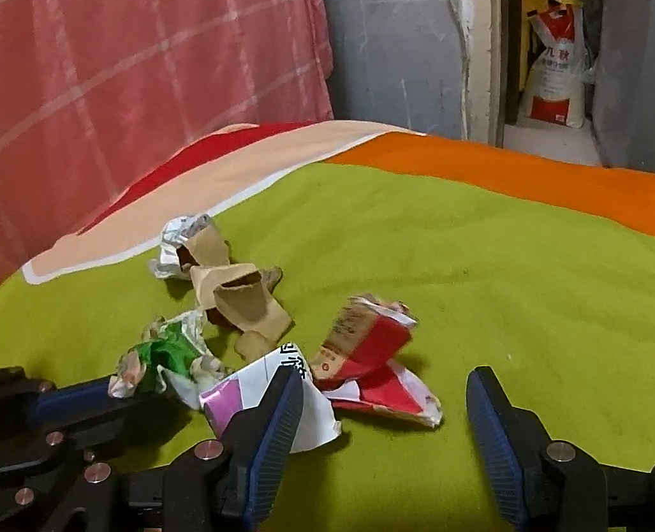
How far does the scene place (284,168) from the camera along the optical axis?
24.9 centimetres

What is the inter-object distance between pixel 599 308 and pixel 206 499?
0.153 metres

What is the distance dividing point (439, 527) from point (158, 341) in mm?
118

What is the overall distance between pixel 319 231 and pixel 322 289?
3.8 centimetres

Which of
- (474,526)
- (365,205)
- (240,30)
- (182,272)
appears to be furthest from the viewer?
(240,30)

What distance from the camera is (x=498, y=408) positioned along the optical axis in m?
0.087

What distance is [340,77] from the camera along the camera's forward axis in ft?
2.079

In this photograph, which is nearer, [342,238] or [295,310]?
[295,310]

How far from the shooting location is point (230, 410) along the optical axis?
0.120 meters

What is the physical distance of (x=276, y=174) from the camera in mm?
245

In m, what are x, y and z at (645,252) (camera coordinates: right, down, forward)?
(0.151, -0.007, 0.142)

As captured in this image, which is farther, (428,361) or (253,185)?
(253,185)

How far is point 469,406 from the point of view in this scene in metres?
0.110

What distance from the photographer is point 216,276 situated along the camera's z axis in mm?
164

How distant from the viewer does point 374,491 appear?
0.108 metres

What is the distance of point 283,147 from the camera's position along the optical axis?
0.282 m

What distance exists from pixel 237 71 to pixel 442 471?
0.432m

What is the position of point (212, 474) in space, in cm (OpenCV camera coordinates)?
(-2.5, 4.3, 7.1)

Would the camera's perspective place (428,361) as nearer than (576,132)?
Yes

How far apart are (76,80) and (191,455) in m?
0.311

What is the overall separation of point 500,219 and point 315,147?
5.69 inches

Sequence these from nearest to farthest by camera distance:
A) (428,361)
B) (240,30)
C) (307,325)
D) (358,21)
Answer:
(428,361)
(307,325)
(240,30)
(358,21)

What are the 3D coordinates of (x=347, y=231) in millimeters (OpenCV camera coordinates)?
(10, -17, 197)
